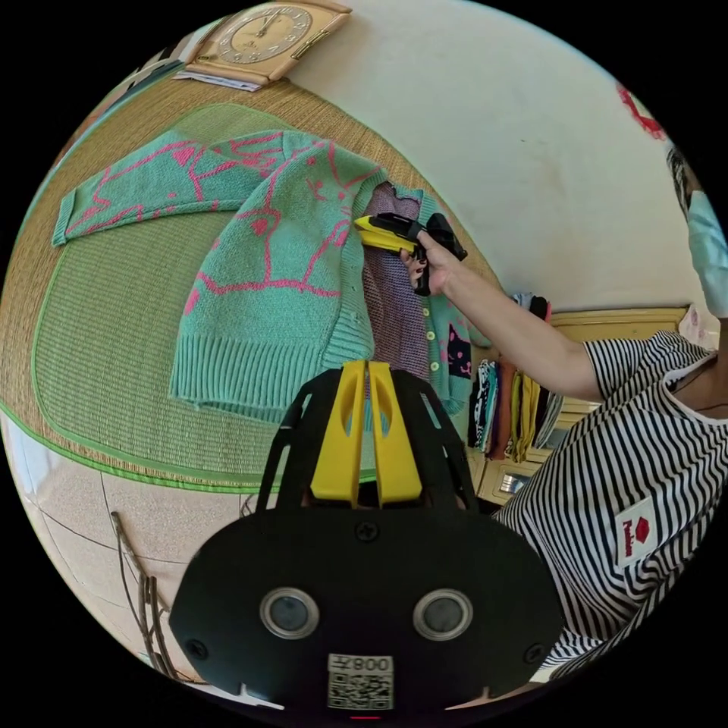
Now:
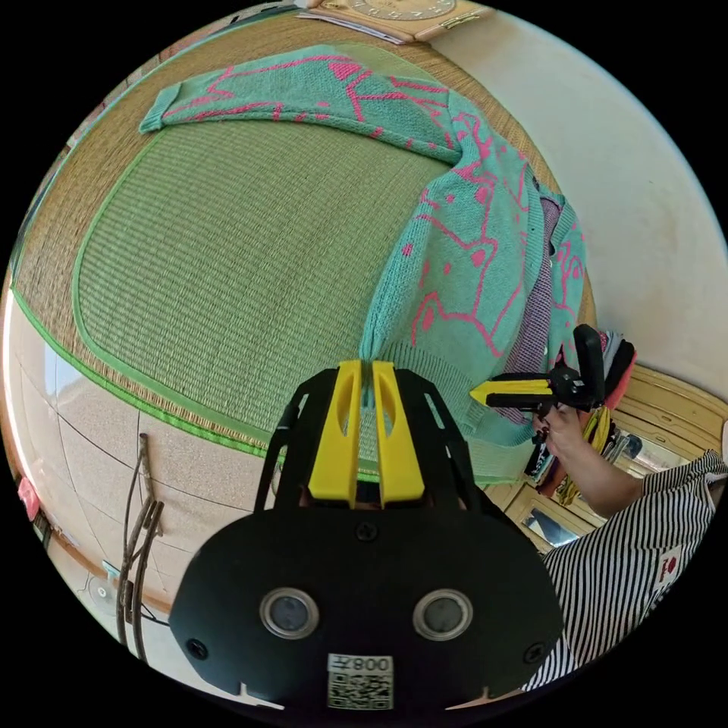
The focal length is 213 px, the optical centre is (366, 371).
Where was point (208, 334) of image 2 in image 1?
[126, 402]
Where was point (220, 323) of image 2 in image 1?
[131, 392]
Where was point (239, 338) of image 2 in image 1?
[145, 400]
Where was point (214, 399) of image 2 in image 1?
[141, 449]
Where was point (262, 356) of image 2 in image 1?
[162, 409]
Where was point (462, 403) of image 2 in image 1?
hidden
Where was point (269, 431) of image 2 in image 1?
[184, 466]
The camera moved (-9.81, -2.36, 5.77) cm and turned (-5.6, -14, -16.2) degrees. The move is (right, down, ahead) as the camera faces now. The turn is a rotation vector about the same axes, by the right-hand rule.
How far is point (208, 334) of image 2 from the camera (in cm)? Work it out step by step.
Same point in image 1: (126, 402)
Lens distortion: too large to triangulate
Estimated depth ≈ 15.1 cm
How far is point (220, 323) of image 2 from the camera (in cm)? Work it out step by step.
Same point in image 1: (131, 392)
Lens distortion: too large to triangulate
Estimated depth ≈ 15.4 cm
